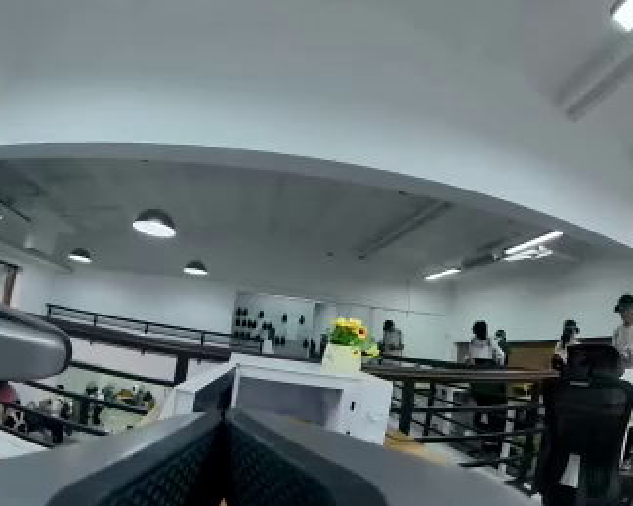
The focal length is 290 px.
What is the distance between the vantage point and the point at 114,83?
1631 millimetres

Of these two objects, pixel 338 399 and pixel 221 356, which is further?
pixel 221 356

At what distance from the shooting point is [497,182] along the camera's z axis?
6.888ft

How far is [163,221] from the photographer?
304.9 cm

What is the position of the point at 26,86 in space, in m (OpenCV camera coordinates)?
(-2.186, -1.440, 1.473)

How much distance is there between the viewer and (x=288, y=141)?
1783 mm

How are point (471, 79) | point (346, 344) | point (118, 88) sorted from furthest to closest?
point (471, 79)
point (118, 88)
point (346, 344)

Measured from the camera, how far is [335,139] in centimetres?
185.8

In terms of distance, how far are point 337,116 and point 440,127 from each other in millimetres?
777

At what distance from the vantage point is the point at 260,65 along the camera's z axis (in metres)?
1.868

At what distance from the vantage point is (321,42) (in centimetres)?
200.2

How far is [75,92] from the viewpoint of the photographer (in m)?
1.557

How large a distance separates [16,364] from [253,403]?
95.1 cm

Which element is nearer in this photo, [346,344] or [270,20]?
[346,344]

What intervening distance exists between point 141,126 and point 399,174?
1.679m

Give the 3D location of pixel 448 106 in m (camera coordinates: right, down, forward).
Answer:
(1.035, -1.094, 2.179)

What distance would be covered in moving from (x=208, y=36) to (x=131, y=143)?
3.297 feet

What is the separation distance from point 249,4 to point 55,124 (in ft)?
5.551

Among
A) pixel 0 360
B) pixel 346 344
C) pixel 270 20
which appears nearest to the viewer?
pixel 0 360

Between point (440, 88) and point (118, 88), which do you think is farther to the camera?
point (440, 88)

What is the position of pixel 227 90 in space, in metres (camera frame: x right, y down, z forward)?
(-0.535, -1.091, 1.785)

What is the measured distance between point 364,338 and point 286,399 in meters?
0.352

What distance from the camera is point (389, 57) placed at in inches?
84.09
